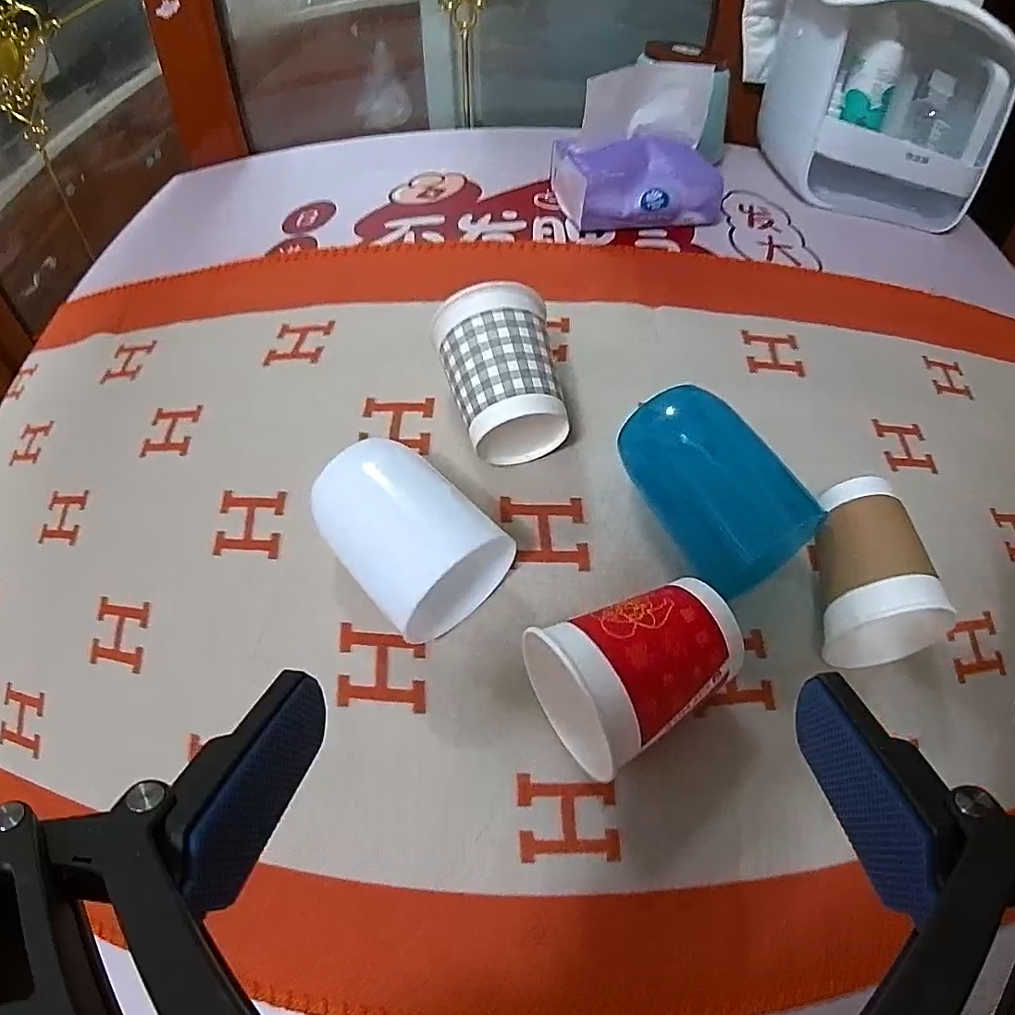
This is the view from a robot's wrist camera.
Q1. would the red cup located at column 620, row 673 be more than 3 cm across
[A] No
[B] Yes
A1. [B] Yes

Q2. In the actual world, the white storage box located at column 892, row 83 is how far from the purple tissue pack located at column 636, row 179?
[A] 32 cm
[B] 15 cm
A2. [A] 32 cm

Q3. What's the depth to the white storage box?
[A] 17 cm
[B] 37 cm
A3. [B] 37 cm

